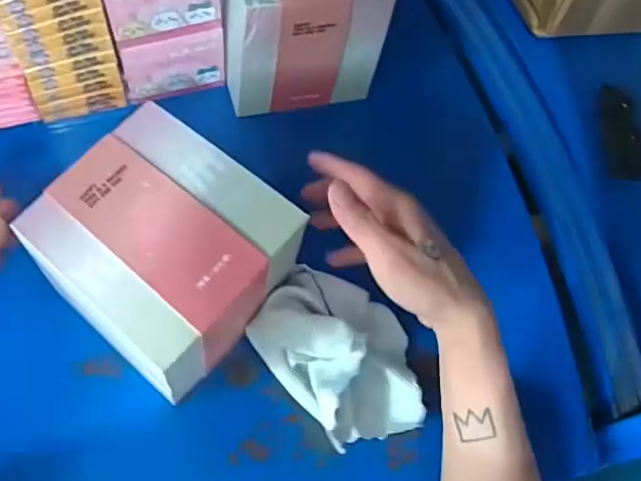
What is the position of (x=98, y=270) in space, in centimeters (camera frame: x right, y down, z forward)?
(-13.0, 1.9, 32.5)

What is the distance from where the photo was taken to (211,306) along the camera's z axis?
1.080 ft

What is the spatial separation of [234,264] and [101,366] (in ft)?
0.521

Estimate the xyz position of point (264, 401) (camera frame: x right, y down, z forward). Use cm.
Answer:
(-3.7, 11.9, 42.8)

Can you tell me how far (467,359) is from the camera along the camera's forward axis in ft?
1.204

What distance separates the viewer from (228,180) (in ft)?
1.198

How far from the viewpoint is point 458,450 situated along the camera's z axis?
38.0cm

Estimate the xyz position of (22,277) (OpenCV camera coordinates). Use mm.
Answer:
(-230, 32, 412)

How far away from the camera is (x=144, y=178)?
355 mm

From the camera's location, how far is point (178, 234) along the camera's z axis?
0.343 m

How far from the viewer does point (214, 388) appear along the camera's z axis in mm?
427

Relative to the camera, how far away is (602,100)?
60.3 cm

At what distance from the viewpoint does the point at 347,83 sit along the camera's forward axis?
20.46 inches
